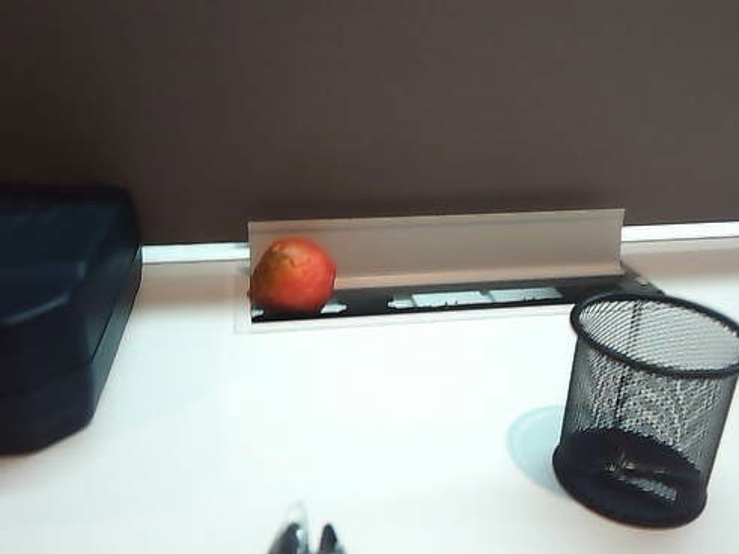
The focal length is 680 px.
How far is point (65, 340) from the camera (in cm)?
39.4
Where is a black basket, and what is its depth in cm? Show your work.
Location: (623, 420)
Edge pixels: (602, 512), (676, 298)
Size in the image = √((676 - 602)² + (512 - 298)²) = 226 px
True size ≈ 12.6 cm
Depth = focal length · true size / size in the image = 680 · 12.6 / 226 = 37.9 cm
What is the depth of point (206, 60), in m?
0.58
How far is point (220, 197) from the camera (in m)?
0.63
